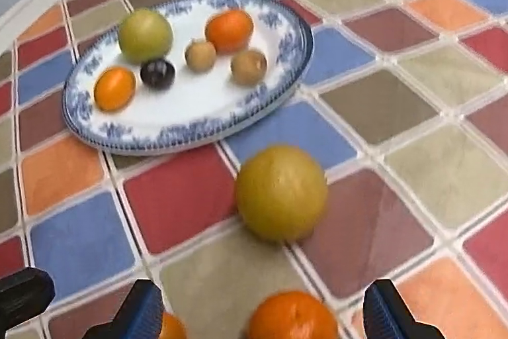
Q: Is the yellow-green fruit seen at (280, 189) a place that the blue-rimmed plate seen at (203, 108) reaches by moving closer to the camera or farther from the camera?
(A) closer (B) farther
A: (A) closer
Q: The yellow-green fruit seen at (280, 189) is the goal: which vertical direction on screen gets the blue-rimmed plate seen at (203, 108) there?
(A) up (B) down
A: (B) down
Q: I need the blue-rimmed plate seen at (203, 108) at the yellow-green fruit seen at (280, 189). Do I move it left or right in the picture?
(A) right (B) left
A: (A) right
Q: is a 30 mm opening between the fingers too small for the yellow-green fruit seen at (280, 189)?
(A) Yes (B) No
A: (A) Yes
